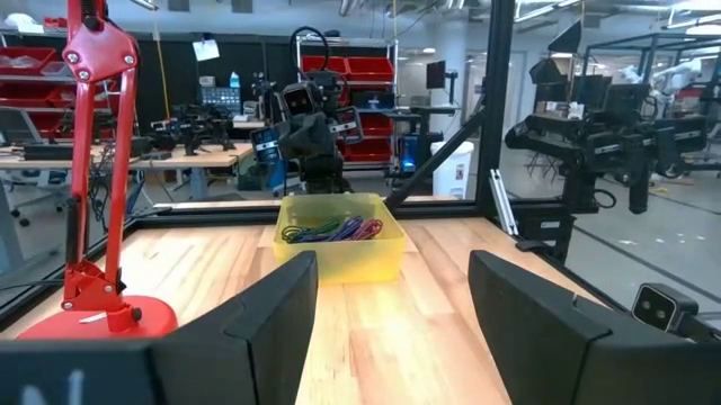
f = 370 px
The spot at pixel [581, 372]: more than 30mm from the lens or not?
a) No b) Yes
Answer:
b)
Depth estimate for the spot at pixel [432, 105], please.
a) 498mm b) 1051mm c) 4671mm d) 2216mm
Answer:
c)
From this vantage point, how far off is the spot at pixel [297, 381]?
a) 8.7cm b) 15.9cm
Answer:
a)
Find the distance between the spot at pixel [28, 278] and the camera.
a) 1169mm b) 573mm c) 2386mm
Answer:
c)
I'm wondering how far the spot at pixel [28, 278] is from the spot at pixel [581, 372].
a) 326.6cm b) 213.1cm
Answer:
a)
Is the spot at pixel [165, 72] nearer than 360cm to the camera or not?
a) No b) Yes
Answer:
a)
